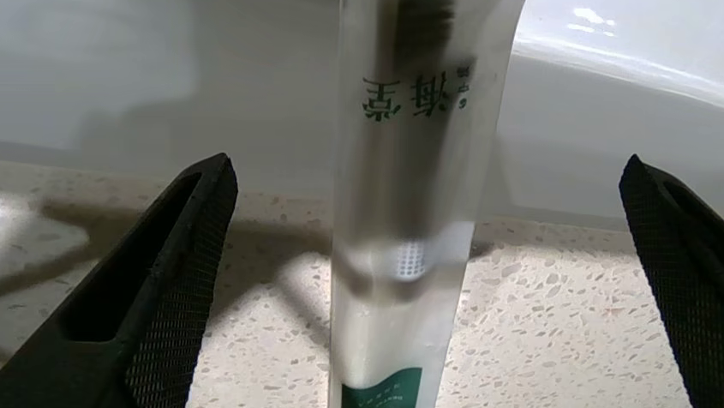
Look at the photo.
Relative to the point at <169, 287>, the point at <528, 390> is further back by 13.2 centimetres.
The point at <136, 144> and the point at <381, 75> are 7.7 centimetres apart.
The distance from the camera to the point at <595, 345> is 20.6 centimetres.
